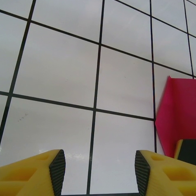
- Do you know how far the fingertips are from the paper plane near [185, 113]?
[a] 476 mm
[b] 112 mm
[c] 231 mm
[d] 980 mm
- c
